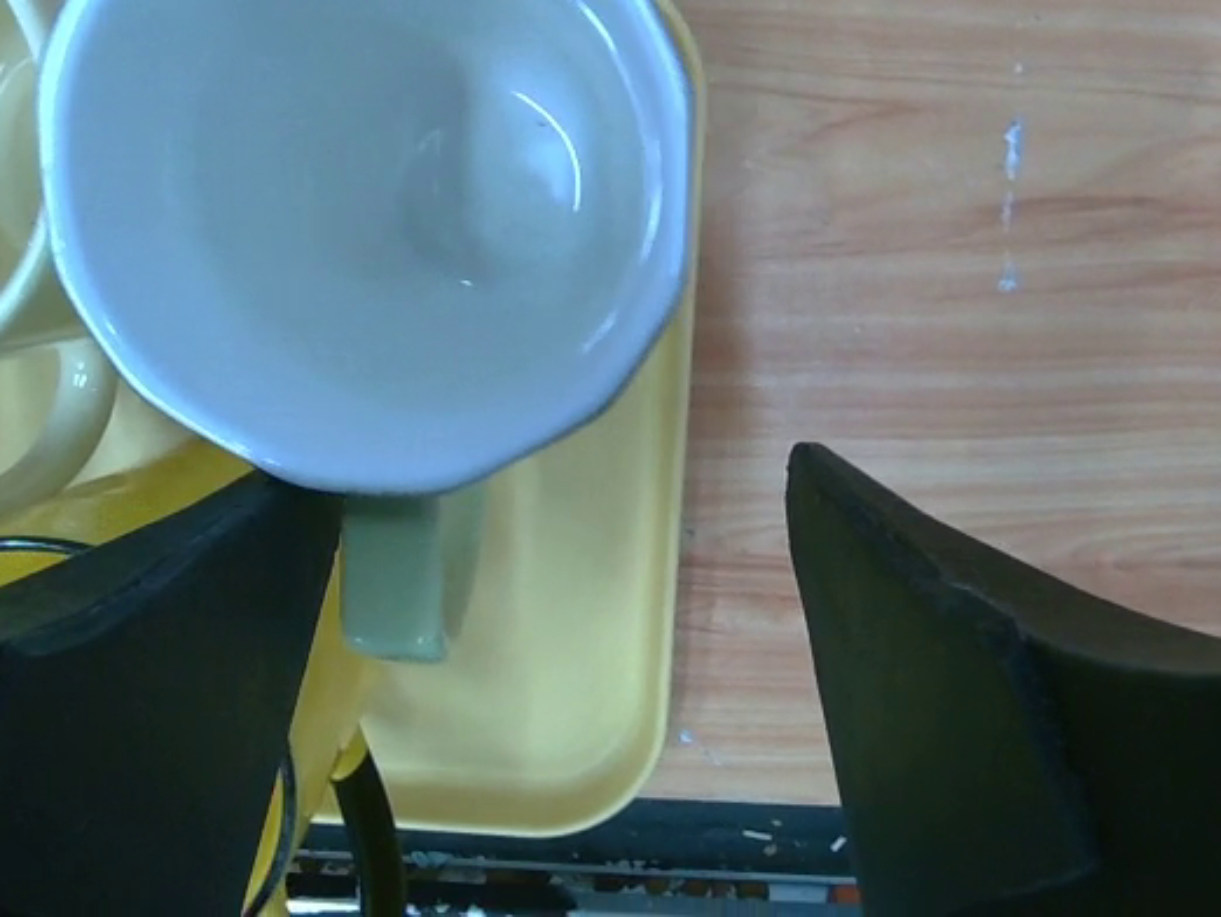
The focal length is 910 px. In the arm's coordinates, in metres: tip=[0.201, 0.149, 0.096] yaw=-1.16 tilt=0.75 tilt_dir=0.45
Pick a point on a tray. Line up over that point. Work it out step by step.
Tray: pixel (527, 735)
Spot straight below the gripper: (586, 387)
Offset right in the image ≈ -0.016 m
Offset up in the image ≈ -0.095 m
Image right, in the arm's axes = (cos(yaw), sin(yaw)) = (cos(-1.16), sin(-1.16)) = (0.399, -0.917)
Image up, in the arm's axes = (-sin(yaw), cos(yaw)) = (0.917, 0.399)
Move = offset right × image right + offset up × image up = -0.016 × (0.399, -0.917) + (-0.095) × (0.917, 0.399) = (-0.093, -0.023) m
Target = tip + move = (0.201, 0.149) + (-0.093, -0.023) = (0.108, 0.126) m
Length of the move = √((-0.093)² + (-0.023)²) = 0.096 m
Lined up to begin with (within 0.02 m)? 0.096 ≥ 0.02, so no
